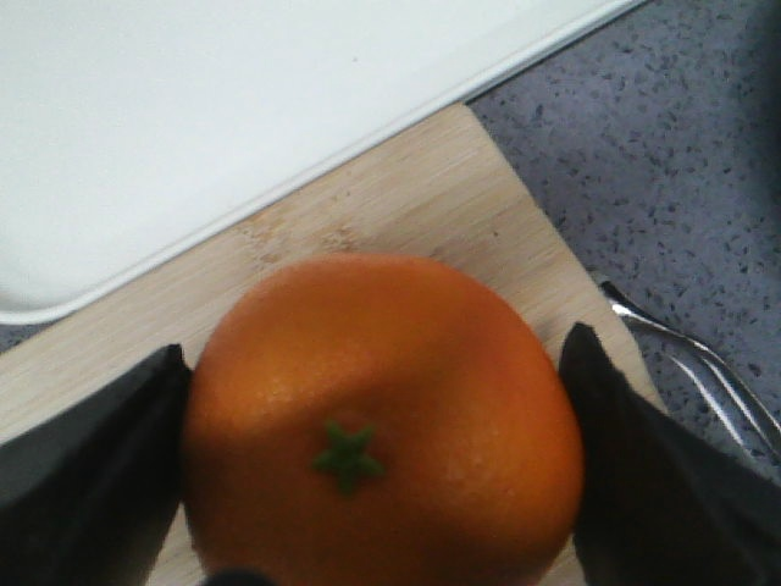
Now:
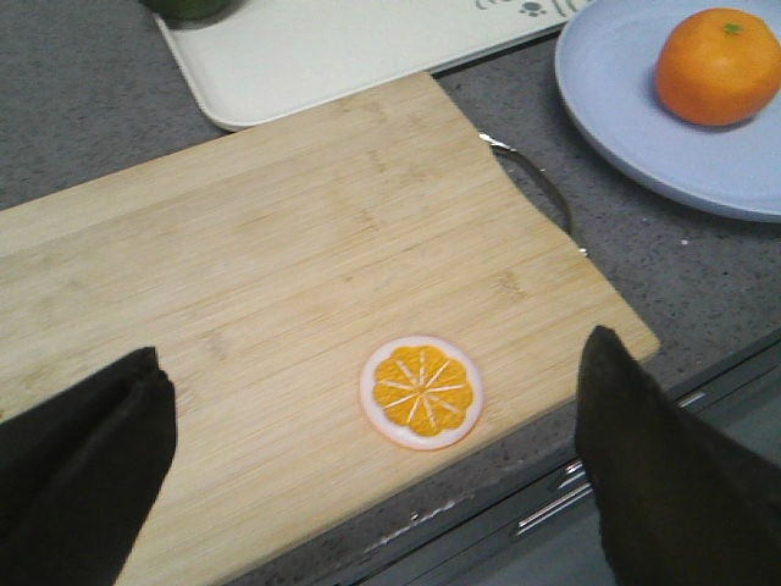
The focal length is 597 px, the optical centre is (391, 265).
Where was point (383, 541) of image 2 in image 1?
out of view
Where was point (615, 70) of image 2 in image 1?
out of view
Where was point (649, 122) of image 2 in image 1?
out of view
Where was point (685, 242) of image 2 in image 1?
out of view
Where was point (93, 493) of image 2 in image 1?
on the gripper
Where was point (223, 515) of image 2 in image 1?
out of view
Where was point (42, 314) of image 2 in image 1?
out of view
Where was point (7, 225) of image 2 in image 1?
out of view
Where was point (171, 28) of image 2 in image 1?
out of view
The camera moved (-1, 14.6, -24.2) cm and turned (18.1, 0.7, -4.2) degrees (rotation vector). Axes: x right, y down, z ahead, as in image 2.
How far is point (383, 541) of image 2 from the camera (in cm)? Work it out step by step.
In image 1: out of view, so can't triangulate
Depth by eye: about 26.0 cm
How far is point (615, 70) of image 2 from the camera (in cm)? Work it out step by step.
In image 1: out of view, so can't triangulate
Depth by eye: about 43.3 cm
